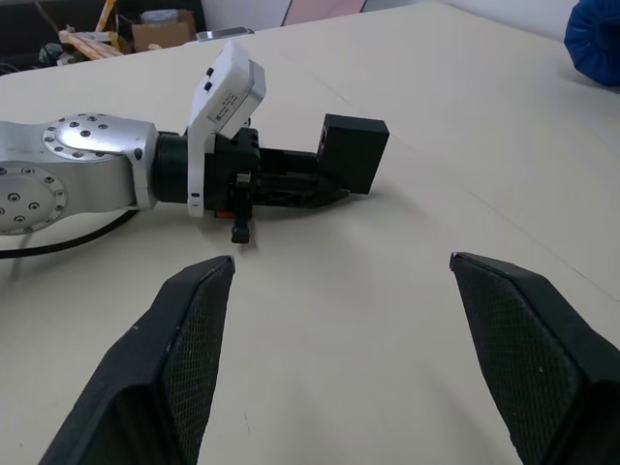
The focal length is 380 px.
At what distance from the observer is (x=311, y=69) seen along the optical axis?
20.06 inches

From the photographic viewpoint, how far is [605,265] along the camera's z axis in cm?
24.9

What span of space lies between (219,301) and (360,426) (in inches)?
4.76

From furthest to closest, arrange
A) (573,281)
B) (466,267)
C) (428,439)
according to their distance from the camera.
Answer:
1. (573,281)
2. (428,439)
3. (466,267)

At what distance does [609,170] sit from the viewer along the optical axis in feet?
1.086

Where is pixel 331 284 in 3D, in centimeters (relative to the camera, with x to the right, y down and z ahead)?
(1.7, 3.3, 23.9)

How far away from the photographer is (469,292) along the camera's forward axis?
94 millimetres

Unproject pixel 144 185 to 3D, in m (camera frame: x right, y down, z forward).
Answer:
(-0.102, -0.030, 0.243)

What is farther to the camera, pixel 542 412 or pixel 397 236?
pixel 397 236

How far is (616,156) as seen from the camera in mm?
348

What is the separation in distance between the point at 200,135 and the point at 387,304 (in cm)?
14.9

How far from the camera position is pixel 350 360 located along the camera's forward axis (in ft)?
0.651

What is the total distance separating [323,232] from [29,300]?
0.633ft

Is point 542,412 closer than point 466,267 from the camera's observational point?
Yes

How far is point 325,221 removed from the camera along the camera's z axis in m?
0.281

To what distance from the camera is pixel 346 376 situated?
7.57 inches

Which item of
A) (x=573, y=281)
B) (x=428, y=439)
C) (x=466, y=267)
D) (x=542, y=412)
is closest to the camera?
(x=542, y=412)

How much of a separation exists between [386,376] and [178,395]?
5.80 inches

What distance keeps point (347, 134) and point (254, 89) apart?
0.252 feet

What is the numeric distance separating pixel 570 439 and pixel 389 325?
0.153 metres

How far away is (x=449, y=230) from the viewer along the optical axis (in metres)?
0.275

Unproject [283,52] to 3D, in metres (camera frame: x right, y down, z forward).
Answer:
(-0.032, -0.266, 0.564)

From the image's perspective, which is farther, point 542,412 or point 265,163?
point 265,163
